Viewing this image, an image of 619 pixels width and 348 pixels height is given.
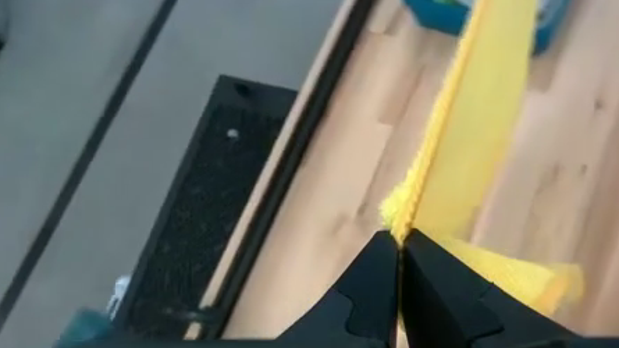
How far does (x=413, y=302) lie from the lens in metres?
0.085

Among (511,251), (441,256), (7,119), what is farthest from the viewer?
(7,119)

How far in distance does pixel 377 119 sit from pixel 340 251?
0.166m

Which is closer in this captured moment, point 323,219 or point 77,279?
point 323,219

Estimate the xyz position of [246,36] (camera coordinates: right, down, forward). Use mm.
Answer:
(-244, -543, 1812)

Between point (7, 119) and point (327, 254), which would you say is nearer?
point (327, 254)

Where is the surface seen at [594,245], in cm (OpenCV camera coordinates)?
(28.1, 7.1, 41.7)

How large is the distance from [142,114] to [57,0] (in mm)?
955

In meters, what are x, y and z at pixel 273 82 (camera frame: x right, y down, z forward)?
(-0.131, -0.340, 1.698)

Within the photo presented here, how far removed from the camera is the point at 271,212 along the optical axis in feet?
1.830

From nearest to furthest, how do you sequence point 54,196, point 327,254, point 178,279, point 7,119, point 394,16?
point 327,254
point 394,16
point 178,279
point 54,196
point 7,119

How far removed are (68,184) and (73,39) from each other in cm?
73.4

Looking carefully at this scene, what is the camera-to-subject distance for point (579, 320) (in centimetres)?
40.4

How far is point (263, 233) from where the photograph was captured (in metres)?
0.555

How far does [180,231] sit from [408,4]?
0.642 m

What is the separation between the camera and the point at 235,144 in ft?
3.048

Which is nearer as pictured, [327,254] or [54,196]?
[327,254]

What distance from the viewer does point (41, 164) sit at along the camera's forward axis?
203.4 cm

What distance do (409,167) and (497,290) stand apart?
453 mm

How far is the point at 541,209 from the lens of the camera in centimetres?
44.5

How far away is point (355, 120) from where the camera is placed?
558 millimetres

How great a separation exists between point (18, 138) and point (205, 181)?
1624mm

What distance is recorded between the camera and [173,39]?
1.962 meters
